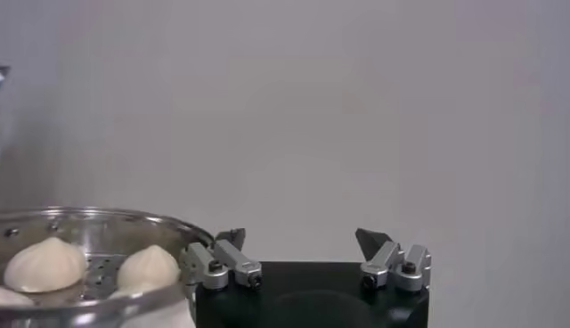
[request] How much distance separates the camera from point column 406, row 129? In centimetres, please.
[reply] About 54cm
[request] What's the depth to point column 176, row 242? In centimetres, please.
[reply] About 44cm
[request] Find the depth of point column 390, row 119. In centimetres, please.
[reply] About 55cm
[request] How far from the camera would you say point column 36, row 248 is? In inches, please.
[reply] About 14in
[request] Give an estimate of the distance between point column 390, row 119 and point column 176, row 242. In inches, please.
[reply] About 17in
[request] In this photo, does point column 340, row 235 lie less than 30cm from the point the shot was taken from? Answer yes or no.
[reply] No
